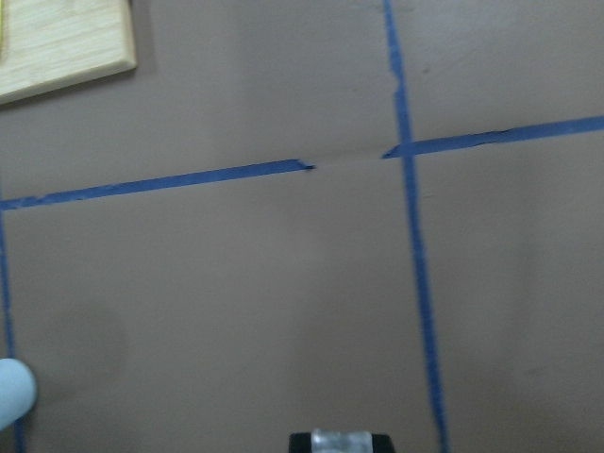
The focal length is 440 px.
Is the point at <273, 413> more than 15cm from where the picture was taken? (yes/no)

yes

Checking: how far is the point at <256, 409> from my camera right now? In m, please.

0.362m

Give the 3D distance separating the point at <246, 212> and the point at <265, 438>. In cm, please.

18.7cm

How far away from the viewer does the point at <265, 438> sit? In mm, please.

360mm

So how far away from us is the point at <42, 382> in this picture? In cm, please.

41.6cm

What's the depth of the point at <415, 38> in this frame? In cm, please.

33.1cm

